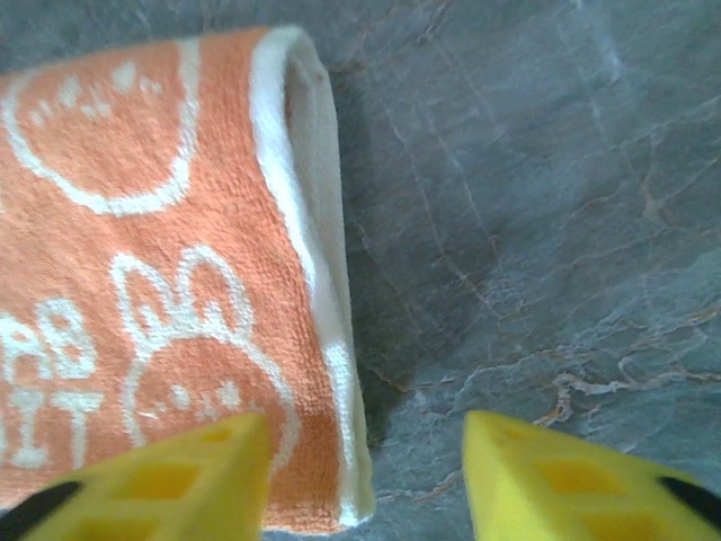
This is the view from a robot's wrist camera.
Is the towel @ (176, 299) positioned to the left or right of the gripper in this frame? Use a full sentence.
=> The lateral correction needed for the towel @ (176, 299) is to the left.
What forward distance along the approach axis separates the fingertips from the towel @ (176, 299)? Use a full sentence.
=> The along-axis distance from the fingertips to the towel @ (176, 299) works out to 1.8 centimetres.
